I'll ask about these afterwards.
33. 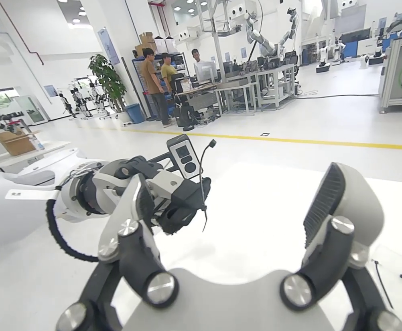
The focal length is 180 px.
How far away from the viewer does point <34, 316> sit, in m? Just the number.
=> 1.21
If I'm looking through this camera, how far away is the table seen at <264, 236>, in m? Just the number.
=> 0.38
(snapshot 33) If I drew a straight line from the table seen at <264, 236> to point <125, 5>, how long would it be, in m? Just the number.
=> 5.86
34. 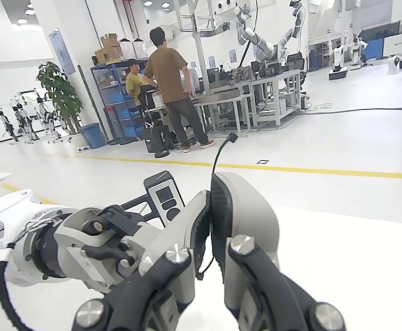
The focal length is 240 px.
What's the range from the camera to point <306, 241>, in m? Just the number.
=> 0.48
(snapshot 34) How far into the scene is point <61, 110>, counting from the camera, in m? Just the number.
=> 5.27
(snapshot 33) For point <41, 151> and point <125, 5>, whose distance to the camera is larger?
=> point <125, 5>
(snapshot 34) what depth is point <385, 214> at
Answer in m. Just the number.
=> 1.49
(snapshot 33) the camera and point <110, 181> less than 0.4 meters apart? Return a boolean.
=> True
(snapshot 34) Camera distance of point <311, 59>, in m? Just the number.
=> 6.00
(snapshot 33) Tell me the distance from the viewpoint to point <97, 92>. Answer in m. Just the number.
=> 5.90
